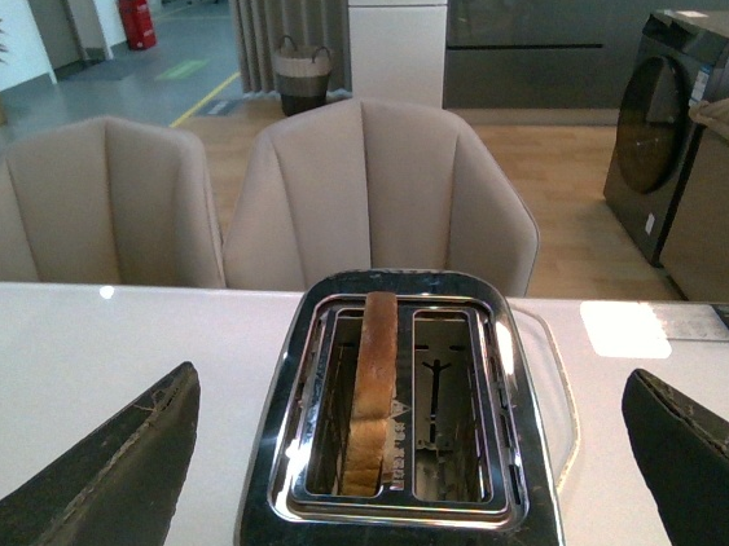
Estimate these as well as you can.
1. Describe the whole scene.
A shiny two-slot toaster with a slice of bread in its left slot sits on a white table, between two dark gripper fingers. Two beige padded chairs stand behind the table. Farther back are a basket, a curtain, a dark front-loading machine and a wooden floor.
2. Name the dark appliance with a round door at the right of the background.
A front-loading washer or dryer
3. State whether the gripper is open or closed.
Open
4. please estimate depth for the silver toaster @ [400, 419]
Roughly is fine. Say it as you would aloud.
Twenty-eight centimetres
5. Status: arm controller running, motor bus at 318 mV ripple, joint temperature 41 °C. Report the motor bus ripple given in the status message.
The motor bus ripple is 318 mV.
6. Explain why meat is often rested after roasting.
Resting lets the meat hold on to more of its juices when it is cut.
